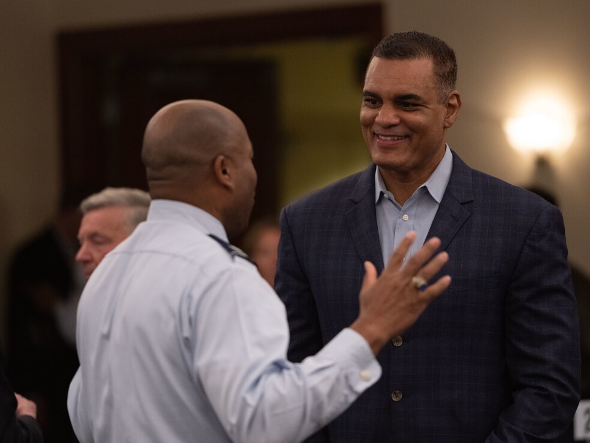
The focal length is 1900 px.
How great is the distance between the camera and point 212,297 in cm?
323

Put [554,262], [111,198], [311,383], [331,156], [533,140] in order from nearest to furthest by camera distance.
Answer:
[311,383], [554,262], [111,198], [533,140], [331,156]

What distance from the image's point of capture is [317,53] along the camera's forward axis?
59.8 feet

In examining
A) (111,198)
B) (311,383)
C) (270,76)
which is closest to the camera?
(311,383)

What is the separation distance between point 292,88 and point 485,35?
950 centimetres

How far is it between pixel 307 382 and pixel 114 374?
0.40 meters

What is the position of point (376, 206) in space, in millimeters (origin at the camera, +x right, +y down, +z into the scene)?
(202, -37, 4723)

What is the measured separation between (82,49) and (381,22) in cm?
210

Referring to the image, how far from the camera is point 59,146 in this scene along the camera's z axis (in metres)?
11.4

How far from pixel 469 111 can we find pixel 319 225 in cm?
534

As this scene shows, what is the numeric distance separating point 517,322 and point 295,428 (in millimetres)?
1221

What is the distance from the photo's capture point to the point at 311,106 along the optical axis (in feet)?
65.5

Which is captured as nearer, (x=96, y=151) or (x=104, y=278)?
(x=104, y=278)

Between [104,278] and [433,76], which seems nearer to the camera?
[104,278]

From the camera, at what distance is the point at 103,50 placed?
11.2m

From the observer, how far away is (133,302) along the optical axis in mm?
3355

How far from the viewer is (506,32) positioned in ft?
32.7

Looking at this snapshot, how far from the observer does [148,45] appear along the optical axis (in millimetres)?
10983

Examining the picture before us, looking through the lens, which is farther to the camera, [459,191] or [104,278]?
[459,191]

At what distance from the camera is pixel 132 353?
11.0ft

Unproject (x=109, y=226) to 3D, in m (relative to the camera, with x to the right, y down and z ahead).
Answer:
(-0.57, 0.01, 5.78)

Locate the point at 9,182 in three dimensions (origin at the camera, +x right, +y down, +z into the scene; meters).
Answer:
(-1.61, -0.22, 10.71)

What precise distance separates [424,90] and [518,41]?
5562 millimetres
